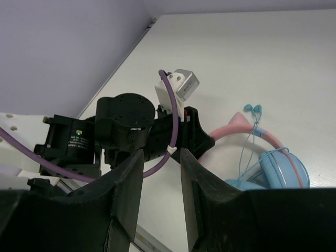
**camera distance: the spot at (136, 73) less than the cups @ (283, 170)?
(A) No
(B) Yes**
A

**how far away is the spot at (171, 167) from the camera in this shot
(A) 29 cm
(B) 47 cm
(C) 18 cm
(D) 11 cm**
B

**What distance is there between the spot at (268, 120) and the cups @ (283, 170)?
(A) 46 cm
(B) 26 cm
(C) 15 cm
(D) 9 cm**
C

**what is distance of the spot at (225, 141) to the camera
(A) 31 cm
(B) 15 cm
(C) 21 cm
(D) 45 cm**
D

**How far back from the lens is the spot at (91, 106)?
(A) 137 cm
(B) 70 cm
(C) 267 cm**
B

